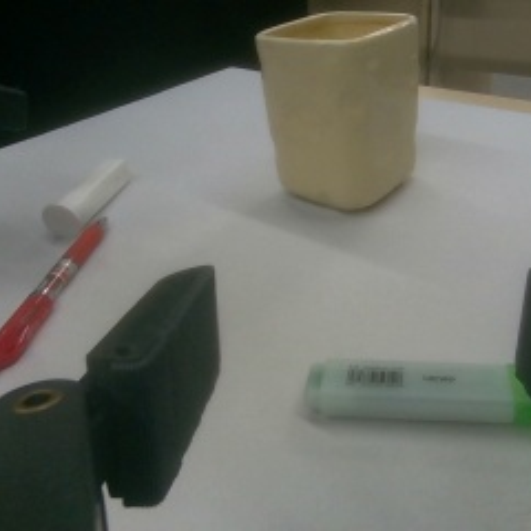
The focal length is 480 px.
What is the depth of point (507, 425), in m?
0.190
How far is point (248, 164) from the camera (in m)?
0.408
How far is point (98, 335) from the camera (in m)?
0.253
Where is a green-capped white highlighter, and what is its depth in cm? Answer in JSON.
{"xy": [410, 390], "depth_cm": 18.8}
